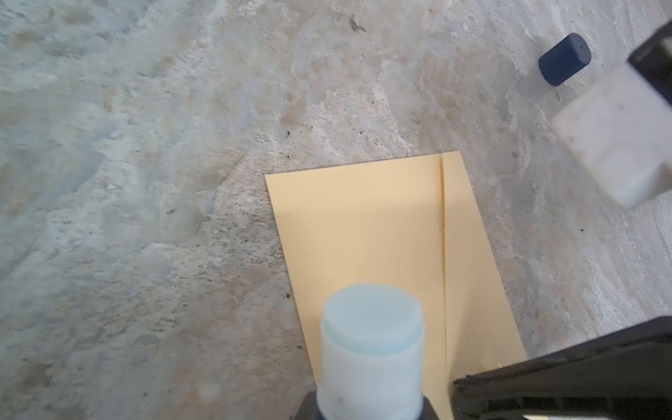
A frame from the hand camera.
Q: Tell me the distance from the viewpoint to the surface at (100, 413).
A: About 3.7 inches.
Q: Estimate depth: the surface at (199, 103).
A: About 5.2 inches.
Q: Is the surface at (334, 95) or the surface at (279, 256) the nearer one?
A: The surface at (279, 256).
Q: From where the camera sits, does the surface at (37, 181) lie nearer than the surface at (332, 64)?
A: Yes.
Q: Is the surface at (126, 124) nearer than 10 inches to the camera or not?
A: Yes.
